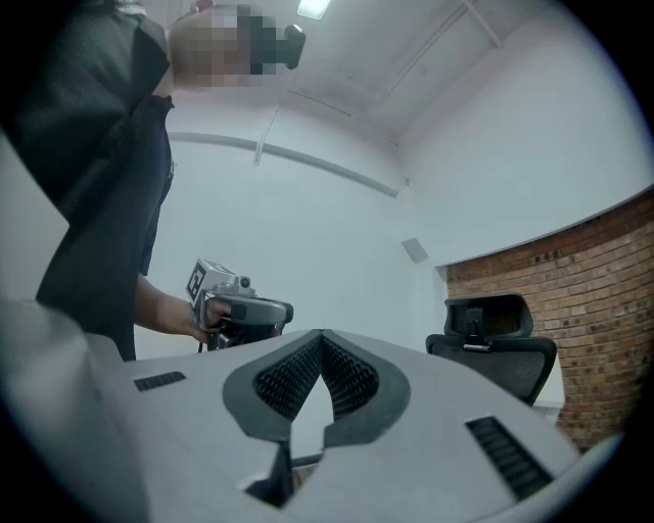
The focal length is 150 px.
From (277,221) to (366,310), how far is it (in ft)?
2.625

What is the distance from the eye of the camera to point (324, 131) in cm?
121.9

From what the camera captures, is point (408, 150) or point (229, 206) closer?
point (229, 206)

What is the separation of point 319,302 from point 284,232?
0.461 m

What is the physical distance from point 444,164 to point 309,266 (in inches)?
58.70

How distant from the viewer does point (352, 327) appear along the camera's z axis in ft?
2.964

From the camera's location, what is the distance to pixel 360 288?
3.267 ft

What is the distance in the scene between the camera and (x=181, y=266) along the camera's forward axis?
24.93 inches

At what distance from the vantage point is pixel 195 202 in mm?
735

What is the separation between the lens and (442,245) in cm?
107.9

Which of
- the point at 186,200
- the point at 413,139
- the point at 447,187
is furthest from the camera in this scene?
the point at 413,139

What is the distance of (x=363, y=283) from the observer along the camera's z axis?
1.015 meters

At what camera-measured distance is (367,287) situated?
3.340 ft

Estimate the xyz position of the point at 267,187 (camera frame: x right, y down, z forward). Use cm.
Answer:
(-37.4, -45.0, 93.1)

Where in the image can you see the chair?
(493,342)

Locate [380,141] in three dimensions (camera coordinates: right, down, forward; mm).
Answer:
(669, -1372, 1543)

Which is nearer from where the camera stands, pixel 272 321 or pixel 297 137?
pixel 272 321

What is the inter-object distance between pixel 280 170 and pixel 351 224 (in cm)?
64.4
